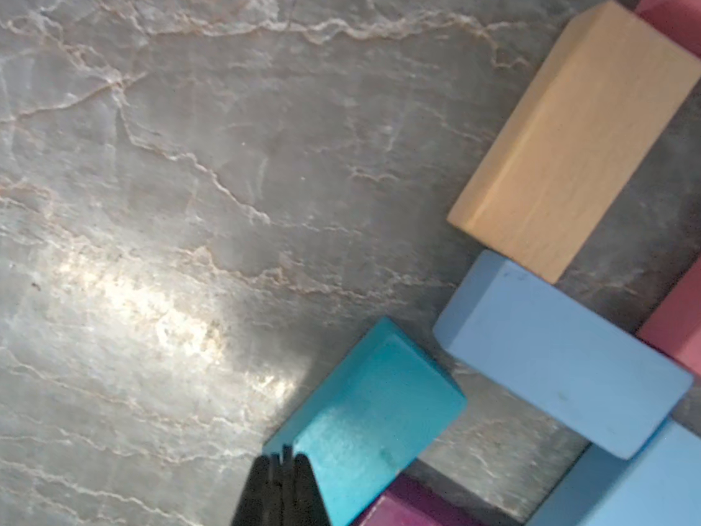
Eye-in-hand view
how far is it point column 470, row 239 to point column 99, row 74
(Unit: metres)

I get 0.118 m.

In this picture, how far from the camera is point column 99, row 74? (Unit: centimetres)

Depth: 10.8 cm.

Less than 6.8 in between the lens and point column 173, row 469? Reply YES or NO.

YES

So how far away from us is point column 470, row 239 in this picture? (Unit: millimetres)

Roughly 133 mm from the viewpoint.

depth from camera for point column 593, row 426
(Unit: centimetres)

Point column 593, row 426 sits about 13.4 cm away.

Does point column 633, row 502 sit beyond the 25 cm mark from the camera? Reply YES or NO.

NO

